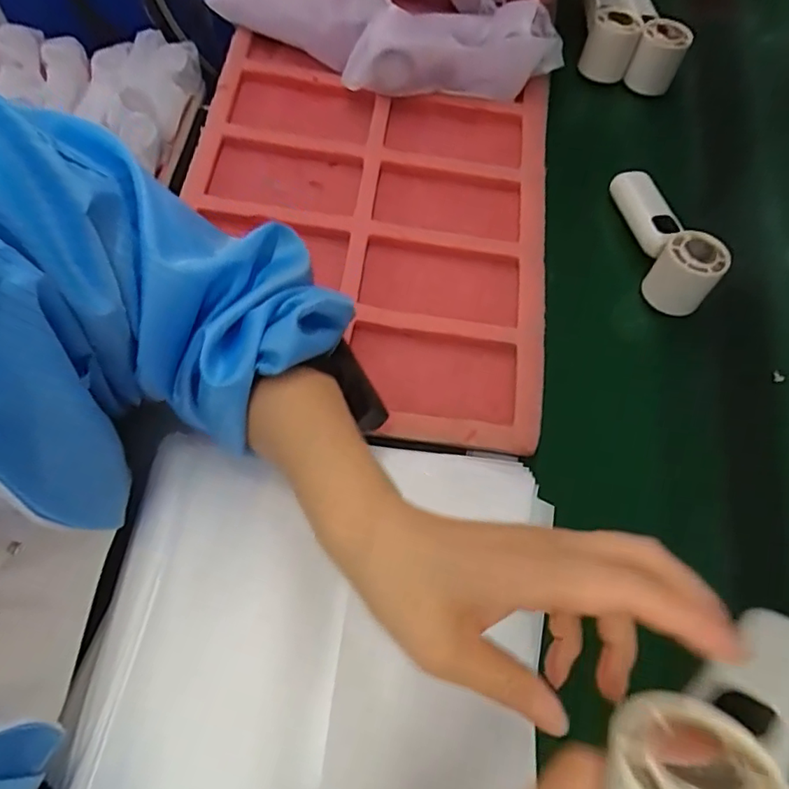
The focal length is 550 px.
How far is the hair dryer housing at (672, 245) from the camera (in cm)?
52.0
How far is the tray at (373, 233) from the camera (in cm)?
51.3
